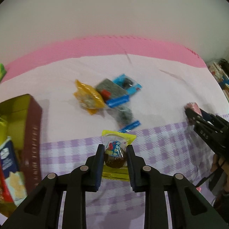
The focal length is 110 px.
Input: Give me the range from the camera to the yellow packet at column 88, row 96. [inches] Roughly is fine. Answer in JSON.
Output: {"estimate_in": 7}
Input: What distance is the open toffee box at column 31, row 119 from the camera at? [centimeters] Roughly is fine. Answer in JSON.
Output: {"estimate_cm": 15}
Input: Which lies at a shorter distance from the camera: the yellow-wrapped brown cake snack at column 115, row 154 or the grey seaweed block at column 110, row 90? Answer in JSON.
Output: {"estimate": "yellow-wrapped brown cake snack"}
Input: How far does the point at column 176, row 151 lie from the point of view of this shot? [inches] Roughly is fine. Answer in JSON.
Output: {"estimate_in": 7}
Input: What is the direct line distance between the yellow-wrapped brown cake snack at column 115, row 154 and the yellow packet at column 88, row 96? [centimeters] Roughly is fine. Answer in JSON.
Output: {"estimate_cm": 11}
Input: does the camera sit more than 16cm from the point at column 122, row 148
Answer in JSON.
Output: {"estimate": false}
